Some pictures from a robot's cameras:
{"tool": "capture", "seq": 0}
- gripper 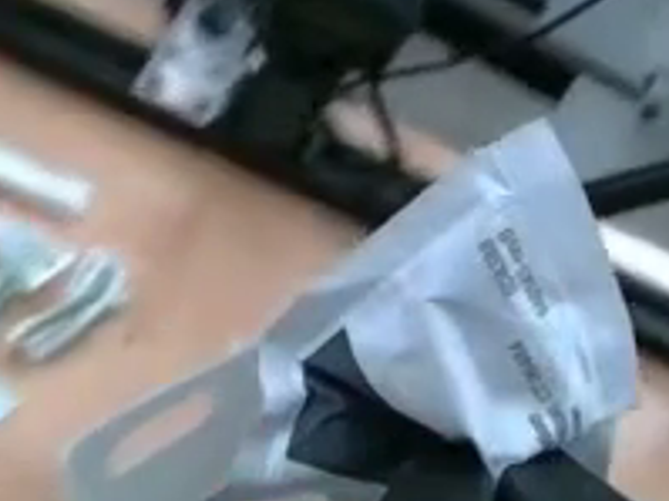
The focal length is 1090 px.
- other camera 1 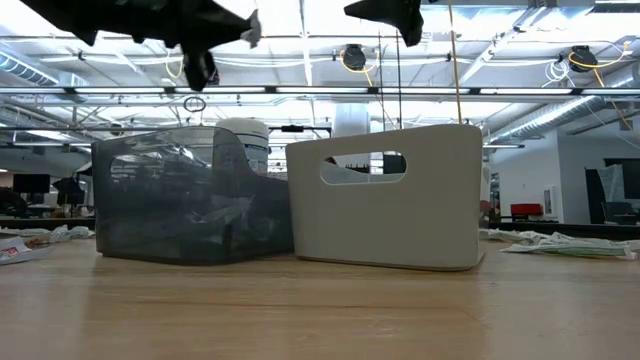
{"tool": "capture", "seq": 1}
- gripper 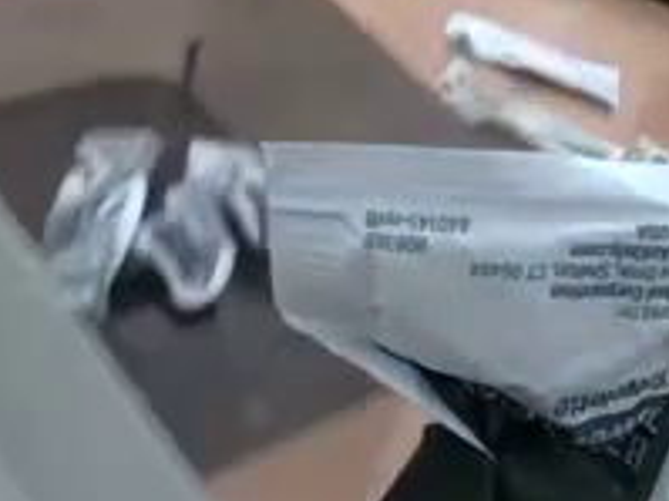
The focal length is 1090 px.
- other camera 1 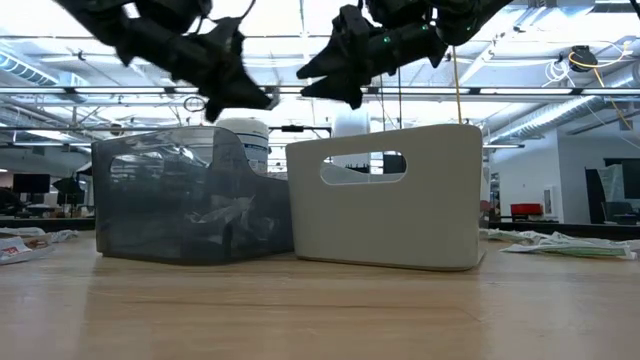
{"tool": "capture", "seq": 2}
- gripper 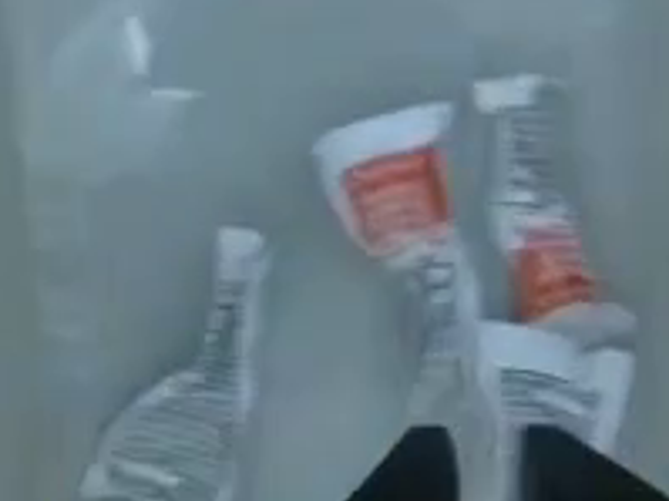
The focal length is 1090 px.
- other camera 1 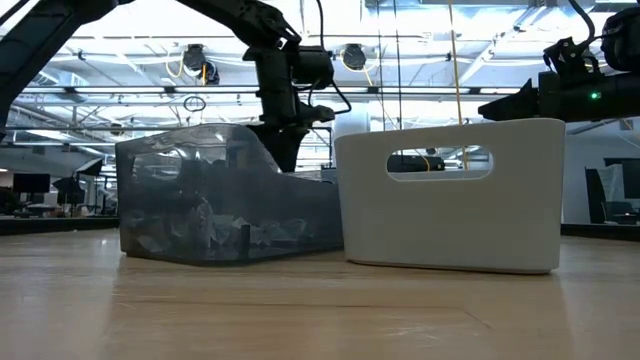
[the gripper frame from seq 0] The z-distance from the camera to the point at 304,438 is 0.100 metres.
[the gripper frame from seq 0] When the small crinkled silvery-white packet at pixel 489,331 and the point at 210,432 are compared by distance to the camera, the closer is the small crinkled silvery-white packet at pixel 489,331.
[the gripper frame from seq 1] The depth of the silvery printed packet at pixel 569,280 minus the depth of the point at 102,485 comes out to -0.158 metres.
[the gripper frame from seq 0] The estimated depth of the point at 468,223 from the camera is 0.097 metres.
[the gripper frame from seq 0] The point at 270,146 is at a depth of 0.661 metres.
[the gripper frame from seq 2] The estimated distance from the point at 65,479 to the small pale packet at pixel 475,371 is 0.078 metres.
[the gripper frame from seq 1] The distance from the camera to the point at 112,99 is 0.428 metres.
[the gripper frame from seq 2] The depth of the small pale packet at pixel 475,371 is 0.198 metres.
